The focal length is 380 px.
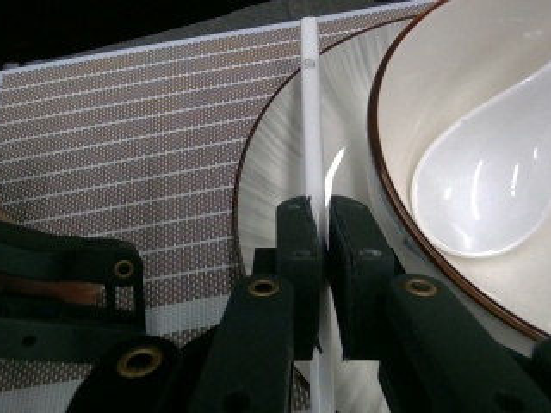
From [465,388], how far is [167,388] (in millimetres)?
41

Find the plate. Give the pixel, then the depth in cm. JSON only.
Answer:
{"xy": [269, 162], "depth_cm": 15.0}

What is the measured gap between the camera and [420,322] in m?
0.062

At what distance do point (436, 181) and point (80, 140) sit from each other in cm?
17.6

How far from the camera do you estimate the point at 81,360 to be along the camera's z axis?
0.335 feet

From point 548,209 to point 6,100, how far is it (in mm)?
271

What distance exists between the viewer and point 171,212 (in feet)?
0.568

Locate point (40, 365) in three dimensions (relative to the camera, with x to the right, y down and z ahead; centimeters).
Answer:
(-9.2, 6.3, 15.0)

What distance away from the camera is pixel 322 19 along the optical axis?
0.219 meters

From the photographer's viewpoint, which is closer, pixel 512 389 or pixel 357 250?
pixel 512 389

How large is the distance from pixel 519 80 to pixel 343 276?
101 millimetres

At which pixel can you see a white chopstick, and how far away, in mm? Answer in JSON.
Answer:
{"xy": [310, 129], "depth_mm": 122}

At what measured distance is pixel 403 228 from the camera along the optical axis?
81 mm

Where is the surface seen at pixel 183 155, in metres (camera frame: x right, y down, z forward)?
(-0.045, -0.025, 0.186)

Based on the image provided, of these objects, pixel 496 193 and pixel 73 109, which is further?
pixel 73 109

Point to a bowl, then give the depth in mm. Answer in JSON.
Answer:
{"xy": [405, 110], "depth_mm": 118}

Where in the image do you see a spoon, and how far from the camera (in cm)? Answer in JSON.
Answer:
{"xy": [508, 162], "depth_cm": 12.1}

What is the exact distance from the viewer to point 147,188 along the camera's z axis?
180 mm

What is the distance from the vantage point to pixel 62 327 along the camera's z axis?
97 mm

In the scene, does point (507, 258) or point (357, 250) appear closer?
point (357, 250)

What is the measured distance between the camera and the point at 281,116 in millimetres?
155
